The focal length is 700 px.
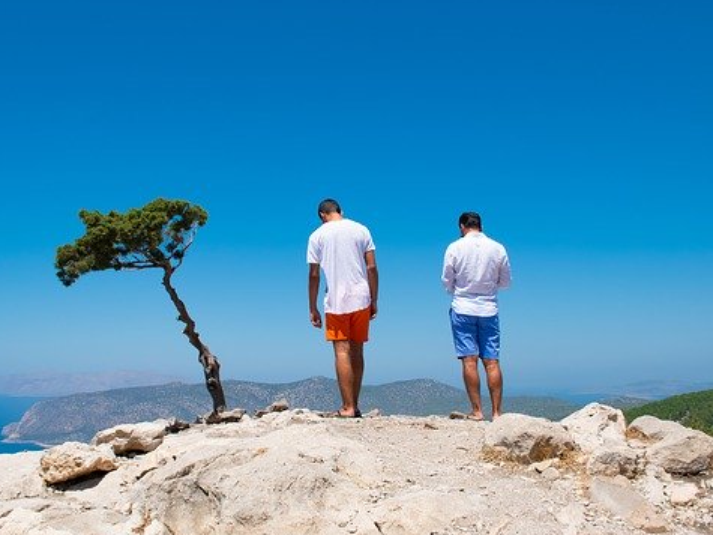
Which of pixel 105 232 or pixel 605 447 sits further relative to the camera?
pixel 105 232

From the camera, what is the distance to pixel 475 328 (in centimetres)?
1116

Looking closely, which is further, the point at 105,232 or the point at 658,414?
the point at 658,414

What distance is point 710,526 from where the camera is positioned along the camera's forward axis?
7.27 m

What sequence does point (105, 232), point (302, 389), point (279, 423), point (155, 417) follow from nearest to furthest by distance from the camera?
1. point (279, 423)
2. point (155, 417)
3. point (105, 232)
4. point (302, 389)

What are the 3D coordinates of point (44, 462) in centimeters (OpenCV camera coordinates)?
(-426, 265, 938)

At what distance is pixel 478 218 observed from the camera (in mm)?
11578

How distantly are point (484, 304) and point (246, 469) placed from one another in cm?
490

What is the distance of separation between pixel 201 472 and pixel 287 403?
487 cm

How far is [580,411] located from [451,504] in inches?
163

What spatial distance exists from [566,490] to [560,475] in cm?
39

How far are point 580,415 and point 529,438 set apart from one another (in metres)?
2.03

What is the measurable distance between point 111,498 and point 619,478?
6.16 meters

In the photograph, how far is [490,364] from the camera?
11.0 meters

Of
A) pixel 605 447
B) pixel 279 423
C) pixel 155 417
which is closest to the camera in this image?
pixel 605 447

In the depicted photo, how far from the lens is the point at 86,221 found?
61.0 ft

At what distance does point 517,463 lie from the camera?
28.4 feet

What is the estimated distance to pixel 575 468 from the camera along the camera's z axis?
8517mm

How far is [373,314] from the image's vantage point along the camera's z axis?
11.0m

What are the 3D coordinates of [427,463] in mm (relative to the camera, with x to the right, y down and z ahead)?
(864, 2411, 8631)

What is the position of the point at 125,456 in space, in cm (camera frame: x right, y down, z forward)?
(-338, 275, 1010)

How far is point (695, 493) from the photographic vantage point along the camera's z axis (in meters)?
7.90

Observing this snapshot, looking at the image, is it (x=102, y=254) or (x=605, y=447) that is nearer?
(x=605, y=447)
